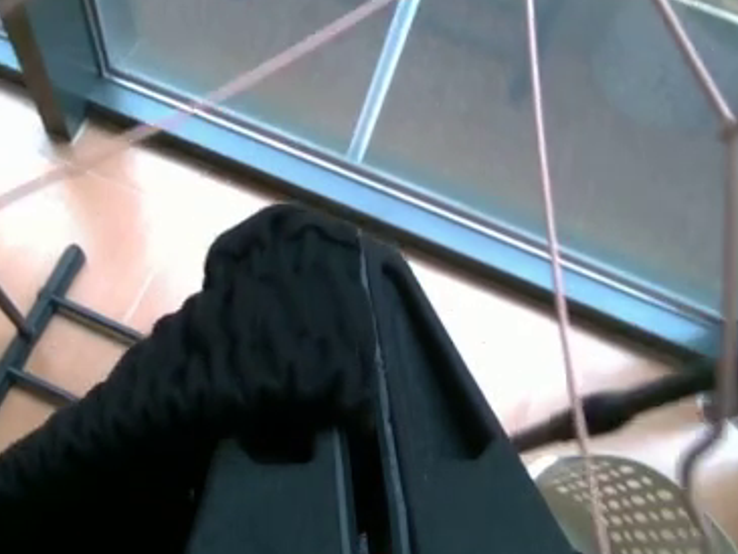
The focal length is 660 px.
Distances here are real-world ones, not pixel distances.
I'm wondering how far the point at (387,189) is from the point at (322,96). 24.8 cm.
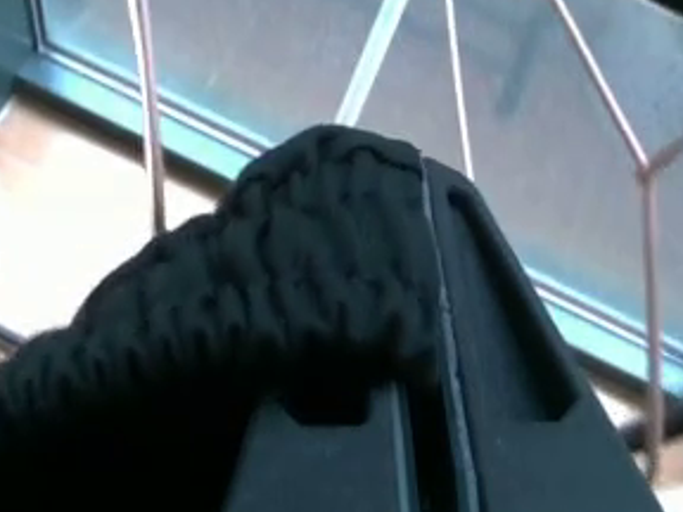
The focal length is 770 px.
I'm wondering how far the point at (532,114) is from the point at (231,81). 50.4 cm.
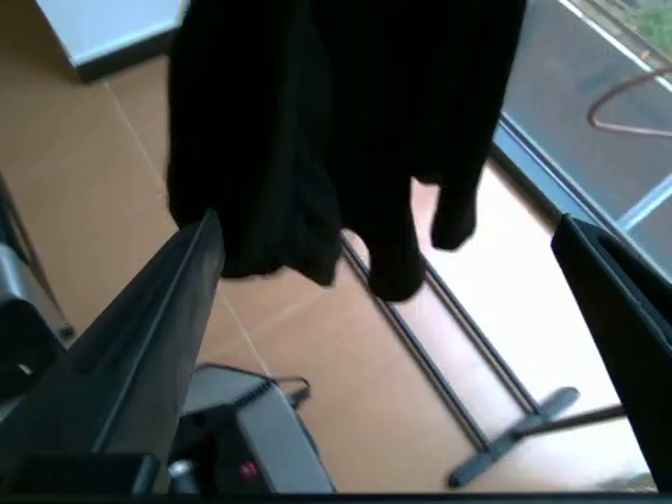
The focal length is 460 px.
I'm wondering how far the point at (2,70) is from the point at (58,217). 65.5 cm.
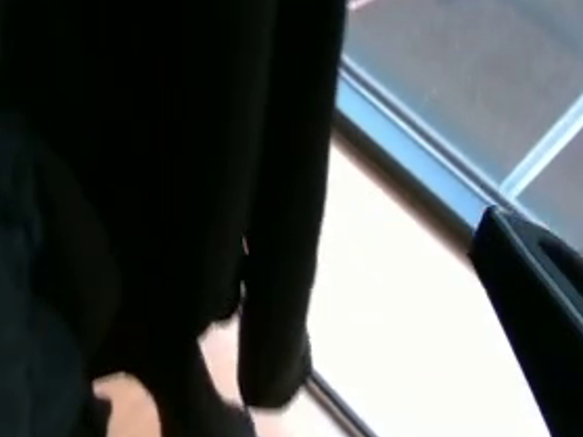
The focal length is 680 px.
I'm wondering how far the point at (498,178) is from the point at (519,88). 19.9 cm.
